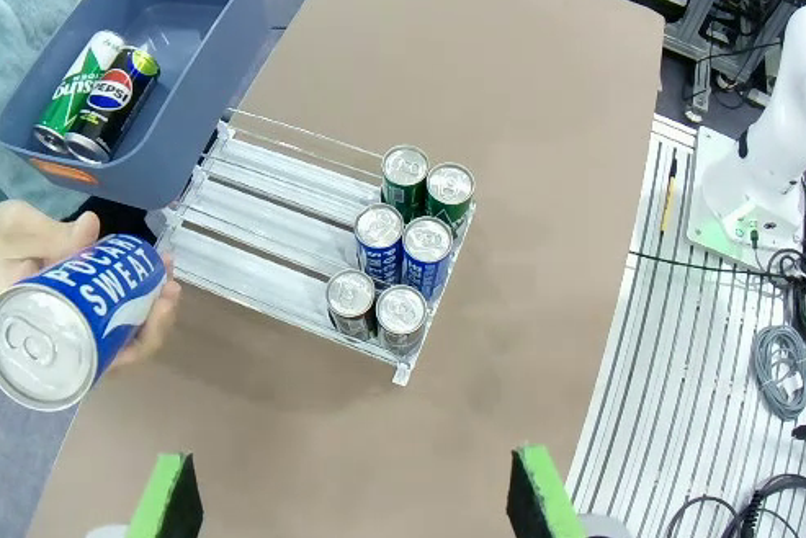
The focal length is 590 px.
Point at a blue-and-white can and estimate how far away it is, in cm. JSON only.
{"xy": [427, 236], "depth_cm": 59.5}
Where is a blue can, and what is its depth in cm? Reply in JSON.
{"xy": [380, 224], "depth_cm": 60.5}
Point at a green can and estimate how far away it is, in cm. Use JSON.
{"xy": [406, 165], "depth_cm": 62.9}
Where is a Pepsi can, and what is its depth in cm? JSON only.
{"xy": [118, 94], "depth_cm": 51.8}
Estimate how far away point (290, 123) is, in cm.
82.5
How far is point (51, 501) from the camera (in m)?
0.658
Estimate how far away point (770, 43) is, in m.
1.608
